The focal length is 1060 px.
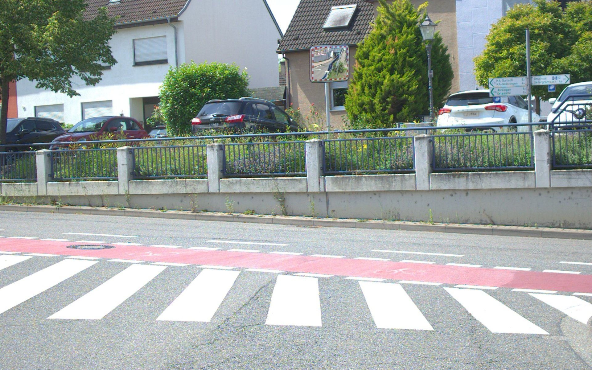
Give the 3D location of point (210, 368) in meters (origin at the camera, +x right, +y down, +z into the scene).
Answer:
(-0.59, 1.32, 7.52)

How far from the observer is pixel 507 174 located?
72.4 ft

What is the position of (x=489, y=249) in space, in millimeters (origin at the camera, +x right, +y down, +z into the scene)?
(3374, 1177, 18255)

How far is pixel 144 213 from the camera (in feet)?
83.3

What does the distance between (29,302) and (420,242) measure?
1003 cm

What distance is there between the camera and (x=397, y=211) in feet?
76.1

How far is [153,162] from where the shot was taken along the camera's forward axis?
2643cm

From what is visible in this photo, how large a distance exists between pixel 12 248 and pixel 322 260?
15.6ft

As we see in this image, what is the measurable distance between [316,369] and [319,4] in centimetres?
4216

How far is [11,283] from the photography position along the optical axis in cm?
1211

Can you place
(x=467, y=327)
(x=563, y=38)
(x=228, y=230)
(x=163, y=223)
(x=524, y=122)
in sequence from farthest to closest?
(x=563, y=38)
(x=524, y=122)
(x=163, y=223)
(x=228, y=230)
(x=467, y=327)

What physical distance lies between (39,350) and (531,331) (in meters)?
4.37

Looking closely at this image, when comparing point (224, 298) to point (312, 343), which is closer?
point (312, 343)

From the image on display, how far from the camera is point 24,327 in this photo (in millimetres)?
9193

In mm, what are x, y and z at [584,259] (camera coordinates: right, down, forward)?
(4716, 1254, 17137)

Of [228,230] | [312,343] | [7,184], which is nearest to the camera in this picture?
[312,343]

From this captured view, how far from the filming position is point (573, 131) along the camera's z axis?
21.7 m

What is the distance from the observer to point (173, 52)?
52118mm

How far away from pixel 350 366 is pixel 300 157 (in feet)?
55.2

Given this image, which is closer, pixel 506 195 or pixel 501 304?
pixel 501 304

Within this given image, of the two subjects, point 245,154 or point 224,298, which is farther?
point 245,154

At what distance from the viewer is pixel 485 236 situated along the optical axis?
70.7ft

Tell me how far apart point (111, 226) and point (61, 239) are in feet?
12.0
